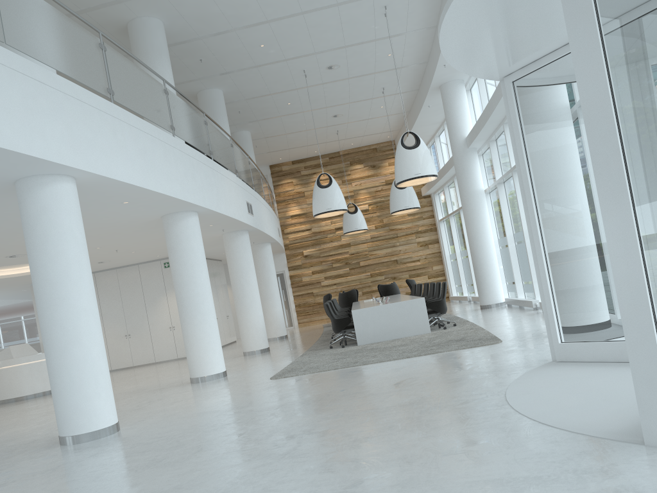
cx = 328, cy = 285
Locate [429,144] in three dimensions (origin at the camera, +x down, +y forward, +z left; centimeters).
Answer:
(-541, 2172, -386)

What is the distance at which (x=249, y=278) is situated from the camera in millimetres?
14131

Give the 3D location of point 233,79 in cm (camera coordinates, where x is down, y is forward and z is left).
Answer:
(-503, 1384, 230)

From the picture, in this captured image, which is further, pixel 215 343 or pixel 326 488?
pixel 215 343

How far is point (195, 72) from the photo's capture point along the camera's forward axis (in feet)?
42.9

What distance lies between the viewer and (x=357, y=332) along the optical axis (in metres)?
11.5

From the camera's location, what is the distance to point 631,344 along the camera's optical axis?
10.6ft

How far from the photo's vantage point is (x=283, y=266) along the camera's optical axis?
23102mm

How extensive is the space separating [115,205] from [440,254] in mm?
15744

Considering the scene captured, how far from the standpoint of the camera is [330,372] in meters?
8.50

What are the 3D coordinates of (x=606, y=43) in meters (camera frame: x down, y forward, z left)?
(-1.33, 3.12, -1.52)

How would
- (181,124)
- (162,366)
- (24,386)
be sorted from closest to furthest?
(181,124) < (24,386) < (162,366)

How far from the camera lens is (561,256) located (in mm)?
5930

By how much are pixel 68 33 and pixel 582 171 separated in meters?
6.15

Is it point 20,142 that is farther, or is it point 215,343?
point 215,343

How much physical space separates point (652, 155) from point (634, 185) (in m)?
0.18

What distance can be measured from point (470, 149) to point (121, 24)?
8.99m

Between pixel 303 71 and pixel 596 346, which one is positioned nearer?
pixel 596 346

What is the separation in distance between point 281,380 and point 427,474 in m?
5.31

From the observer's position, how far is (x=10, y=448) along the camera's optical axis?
275 inches

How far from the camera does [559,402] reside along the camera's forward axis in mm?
4475

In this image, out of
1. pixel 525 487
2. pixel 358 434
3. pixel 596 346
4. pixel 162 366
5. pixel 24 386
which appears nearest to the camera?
pixel 525 487

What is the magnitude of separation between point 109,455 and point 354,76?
1227cm
